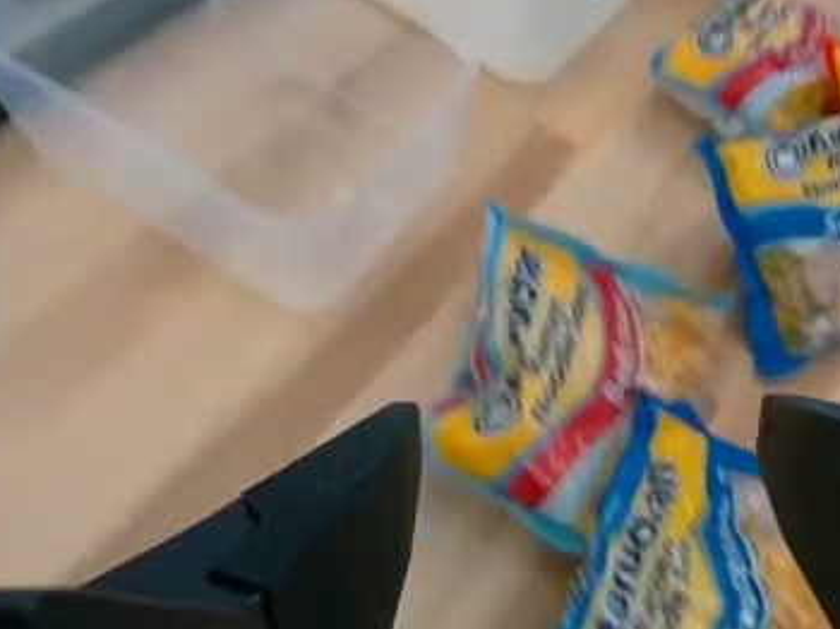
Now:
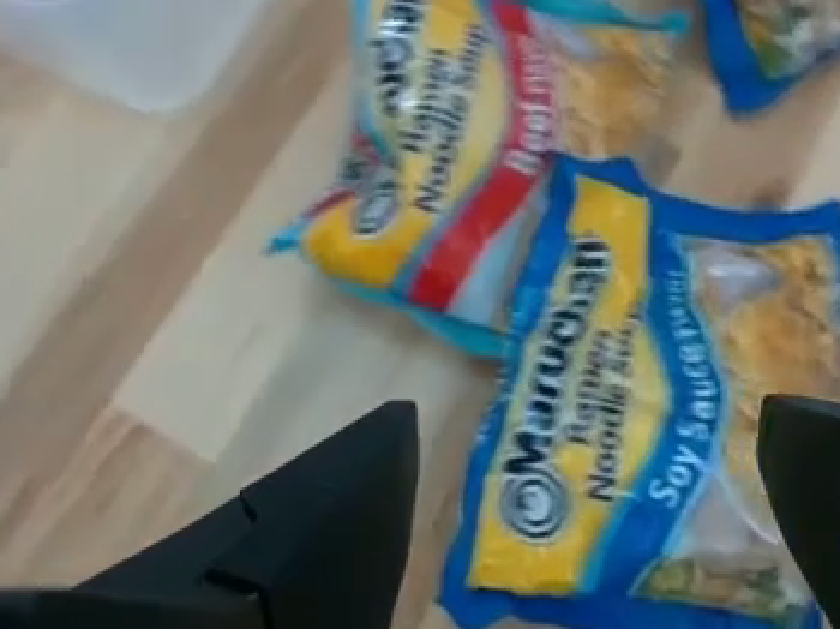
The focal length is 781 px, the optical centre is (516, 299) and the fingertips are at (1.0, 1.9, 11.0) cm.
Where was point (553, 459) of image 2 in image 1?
out of view
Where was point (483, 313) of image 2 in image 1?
[570, 515]
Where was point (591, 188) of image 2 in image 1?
[668, 421]
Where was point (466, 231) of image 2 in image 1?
[567, 443]
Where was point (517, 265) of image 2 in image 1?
[602, 477]
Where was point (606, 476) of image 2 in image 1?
out of view
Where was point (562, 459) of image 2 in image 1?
out of view
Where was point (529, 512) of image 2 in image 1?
out of view
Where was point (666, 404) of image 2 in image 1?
[717, 611]
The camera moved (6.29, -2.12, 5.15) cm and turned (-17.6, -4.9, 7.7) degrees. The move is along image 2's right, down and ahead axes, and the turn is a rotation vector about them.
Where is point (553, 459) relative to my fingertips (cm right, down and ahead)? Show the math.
In image 1: out of view, so can't triangulate
Depth ~ 24.9 cm
Right of the camera = (x - centre x) * depth / focal length = (553 - 516) * 24.9 / 781 = 1.2 cm
Down from the camera = (y - centre y) * depth / focal length = (459 - 299) * 24.9 / 781 = 5.1 cm
From the fingertips = (right, down, depth) - fingertips = (1.2, 5.1, 24.9) - (1.0, 1.9, 11.0) = (0.2, 3.2, 13.9) cm
Between the fingers? no
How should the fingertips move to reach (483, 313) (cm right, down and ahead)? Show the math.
In image 1: (570, 515)
Lens distortion: small
With the camera's turn undone = (570, 515) rotated by (17.6, 4.9, -7.7) degrees = (647, 258)
Disparity in x = 647 - 483 = 164 px
Pixels from centre = 647 - 516 = 131 px
Depth = (focal length * move right - pixels from centre * move ahead) / disparity = (781 * 6.29 - 131 * 5.15) / 164 = (4912.49 - 674.65) / 164 = 4237.84 / 164 = 25.8 cm
Right of the camera = (x - centre x) * depth / focal length = (483 - 516) * 25.8 / 781 = -1.1 cm
Down from the camera = (y - centre y) * depth / focal length = (313 - 299) * 25.8 / 781 = 0.5 cm
From the fingertips = (right, down, depth) - fingertips = (-1.1, 0.5, 25.8) - (1.0, 1.9, 11.0) = (-2.1, -1.4, 14.8) cm
Between the fingers? no
